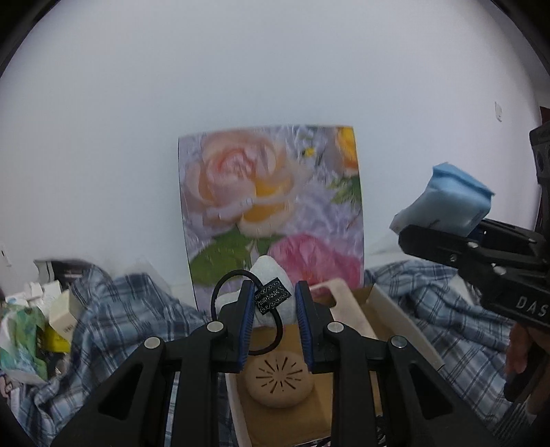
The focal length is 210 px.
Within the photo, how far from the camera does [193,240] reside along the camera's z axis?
317mm

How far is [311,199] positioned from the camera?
0.330m

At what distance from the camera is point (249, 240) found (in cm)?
32.6

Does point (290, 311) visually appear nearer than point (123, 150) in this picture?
Yes

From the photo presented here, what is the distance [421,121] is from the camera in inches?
15.22

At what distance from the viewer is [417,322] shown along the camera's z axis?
25.7 centimetres

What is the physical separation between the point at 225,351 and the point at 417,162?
56.6 centimetres

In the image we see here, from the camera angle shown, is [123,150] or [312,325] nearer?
[312,325]

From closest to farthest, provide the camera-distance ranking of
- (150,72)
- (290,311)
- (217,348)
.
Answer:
(217,348), (290,311), (150,72)

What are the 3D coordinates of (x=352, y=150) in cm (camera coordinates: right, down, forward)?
(13.3, -14.1, 32.9)

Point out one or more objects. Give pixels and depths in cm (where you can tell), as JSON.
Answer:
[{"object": "black hair tie", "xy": [220, 292]}, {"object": "flower canvas", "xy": [272, 206], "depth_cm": 32.4}, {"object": "cardboard box", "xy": [321, 404], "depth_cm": 17.8}]

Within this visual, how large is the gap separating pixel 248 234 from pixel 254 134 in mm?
160

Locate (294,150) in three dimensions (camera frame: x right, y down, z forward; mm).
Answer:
(31, -129, 319)

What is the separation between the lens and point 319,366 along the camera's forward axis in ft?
0.212

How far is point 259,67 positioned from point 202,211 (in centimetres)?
27.8

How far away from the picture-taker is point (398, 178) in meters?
0.432

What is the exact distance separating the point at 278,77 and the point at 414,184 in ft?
1.343

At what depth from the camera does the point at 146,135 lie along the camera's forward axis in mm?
299
